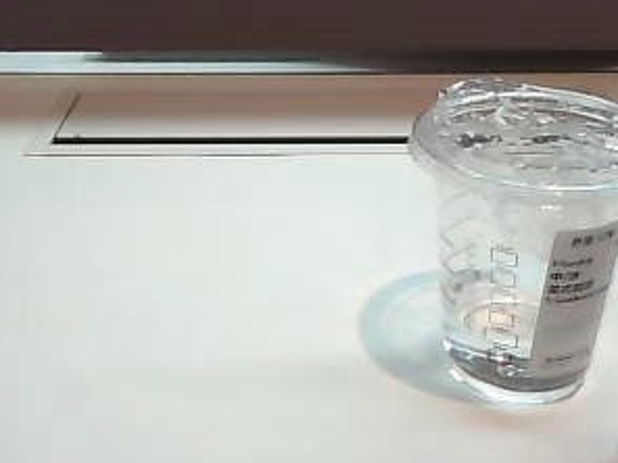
the point at (161,439) distance from the cup at (537,245) = 6 in
the point at (94,278) depth value = 19 in
closer to viewer the cup at (537,245) vs the point at (385,15) = the cup at (537,245)
viewer distance to the point at (15,65) = 29 in
distance the point at (94,278) to the point at (481,384) = 8 in
farther target (the point at (568,99), the point at (203,322)) = the point at (203,322)
depth to the point at (161,439) = 15 in
the point at (481,384) depth (from camera) = 15 in
